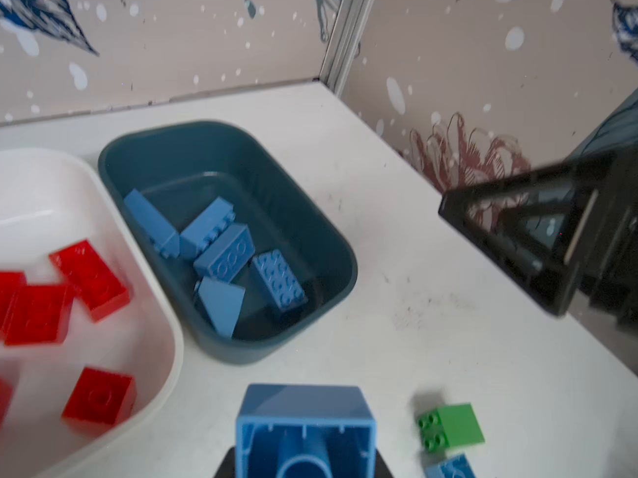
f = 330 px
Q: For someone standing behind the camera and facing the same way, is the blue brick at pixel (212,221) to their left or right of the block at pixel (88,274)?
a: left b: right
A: b
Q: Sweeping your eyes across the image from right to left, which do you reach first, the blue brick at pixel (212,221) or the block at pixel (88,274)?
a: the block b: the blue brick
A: b
